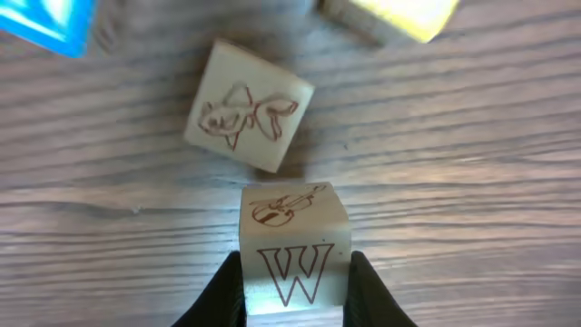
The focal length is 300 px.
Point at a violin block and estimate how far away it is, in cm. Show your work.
Location: (295, 231)
Opposite edges: (241, 251), (349, 244)
Size in pixels = √((349 - 241)² + (251 - 244)²) = 108 px
Physical size ≈ 2.8 cm
Distance = focal length × physical size / size in pixels = 300 × 2.8 / 108 = 7.8 cm
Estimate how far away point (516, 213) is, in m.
0.148
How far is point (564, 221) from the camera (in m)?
0.153
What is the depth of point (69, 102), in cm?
10.9
